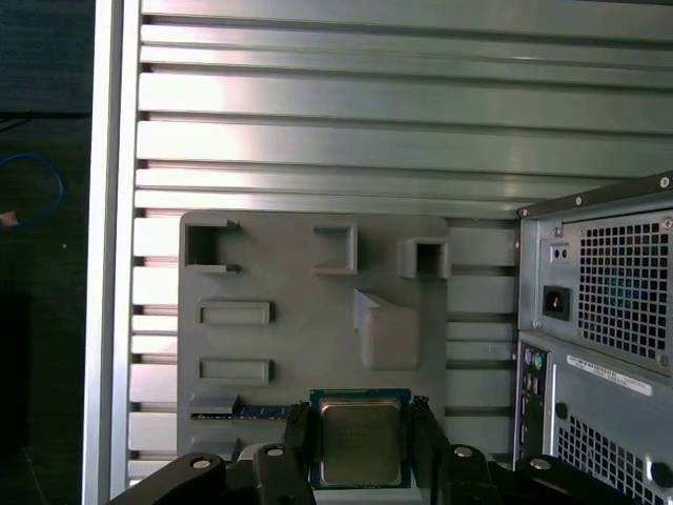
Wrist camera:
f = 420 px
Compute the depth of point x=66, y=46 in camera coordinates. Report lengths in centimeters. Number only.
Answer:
117.2
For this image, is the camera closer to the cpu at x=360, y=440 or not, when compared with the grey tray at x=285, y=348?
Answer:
yes
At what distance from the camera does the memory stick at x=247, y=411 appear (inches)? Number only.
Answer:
12.7
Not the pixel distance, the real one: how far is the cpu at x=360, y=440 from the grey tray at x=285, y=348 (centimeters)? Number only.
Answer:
19.4
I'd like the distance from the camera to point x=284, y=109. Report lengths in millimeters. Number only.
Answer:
342
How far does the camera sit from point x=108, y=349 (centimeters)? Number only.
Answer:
33.9
